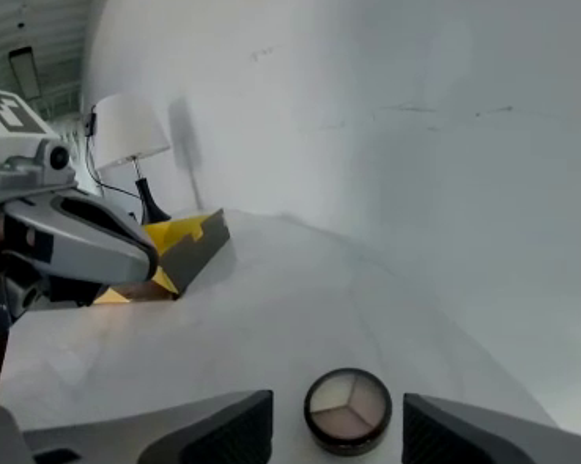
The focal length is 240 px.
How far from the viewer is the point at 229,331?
21.0cm

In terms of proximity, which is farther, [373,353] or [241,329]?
[241,329]

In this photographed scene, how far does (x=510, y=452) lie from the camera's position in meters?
0.02

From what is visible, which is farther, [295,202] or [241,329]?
[295,202]

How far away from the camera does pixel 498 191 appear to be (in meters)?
0.21

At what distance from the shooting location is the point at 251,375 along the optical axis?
0.16 metres

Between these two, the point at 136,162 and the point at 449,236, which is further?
the point at 136,162

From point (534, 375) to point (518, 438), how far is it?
39.3 cm

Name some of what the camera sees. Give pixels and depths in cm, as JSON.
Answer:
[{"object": "untouched compact", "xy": [350, 411], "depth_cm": 10.0}]

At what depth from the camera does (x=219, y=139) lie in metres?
0.58

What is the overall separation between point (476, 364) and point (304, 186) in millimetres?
375

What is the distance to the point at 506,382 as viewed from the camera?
0.10 metres

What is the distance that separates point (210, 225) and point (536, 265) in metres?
0.46

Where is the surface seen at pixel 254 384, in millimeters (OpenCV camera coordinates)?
(-30, 108, 150)

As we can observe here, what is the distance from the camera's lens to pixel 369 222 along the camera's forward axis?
0.36 m

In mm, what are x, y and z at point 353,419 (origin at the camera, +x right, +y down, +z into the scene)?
(30, 97, 96)

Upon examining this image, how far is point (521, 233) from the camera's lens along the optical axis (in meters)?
0.20

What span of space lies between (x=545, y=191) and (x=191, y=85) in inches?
29.93
